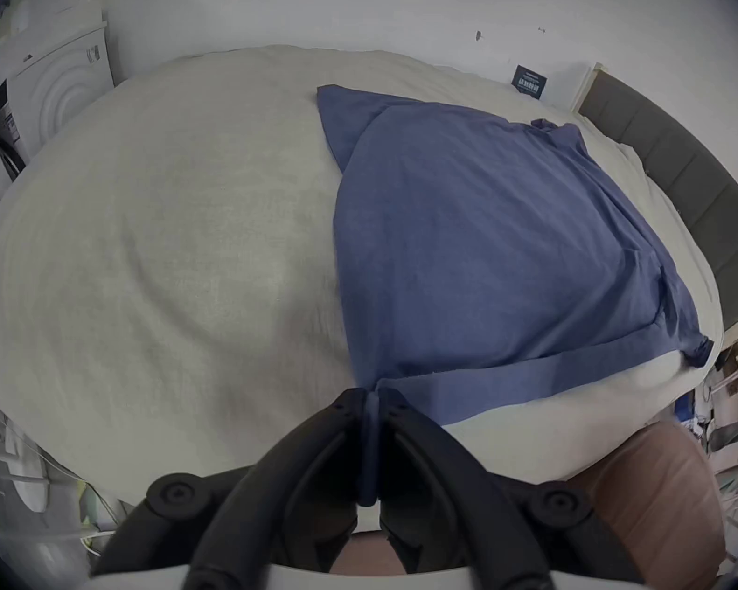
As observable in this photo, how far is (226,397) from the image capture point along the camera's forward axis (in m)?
0.132

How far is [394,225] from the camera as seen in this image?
0.673ft

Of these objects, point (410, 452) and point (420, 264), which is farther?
point (420, 264)

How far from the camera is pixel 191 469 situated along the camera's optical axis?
10.9 cm

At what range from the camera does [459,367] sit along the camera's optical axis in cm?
15.9

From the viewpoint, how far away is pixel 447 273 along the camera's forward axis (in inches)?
7.53

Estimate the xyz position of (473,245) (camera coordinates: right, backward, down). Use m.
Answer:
(0.088, -0.209, -0.042)

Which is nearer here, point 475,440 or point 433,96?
point 475,440

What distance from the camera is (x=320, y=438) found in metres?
0.073

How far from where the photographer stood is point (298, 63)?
1.545ft

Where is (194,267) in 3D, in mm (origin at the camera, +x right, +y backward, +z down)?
(-129, -167, -19)

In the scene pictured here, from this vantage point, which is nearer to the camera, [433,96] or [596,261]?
[596,261]

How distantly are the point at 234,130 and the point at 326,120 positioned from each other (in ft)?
0.390

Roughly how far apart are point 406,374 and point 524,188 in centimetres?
26.9

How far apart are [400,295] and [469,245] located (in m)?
0.082

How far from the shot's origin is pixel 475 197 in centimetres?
24.0

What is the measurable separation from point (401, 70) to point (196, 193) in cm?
63.5

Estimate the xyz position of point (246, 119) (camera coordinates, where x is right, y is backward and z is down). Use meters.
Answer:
(-0.168, -0.279, -0.234)

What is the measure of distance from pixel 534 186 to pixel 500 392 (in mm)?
273

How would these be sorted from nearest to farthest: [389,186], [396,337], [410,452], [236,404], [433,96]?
[410,452]
[236,404]
[396,337]
[389,186]
[433,96]

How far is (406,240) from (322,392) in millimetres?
126

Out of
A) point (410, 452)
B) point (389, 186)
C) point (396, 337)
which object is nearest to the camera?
point (410, 452)

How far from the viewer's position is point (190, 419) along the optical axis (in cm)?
12.2
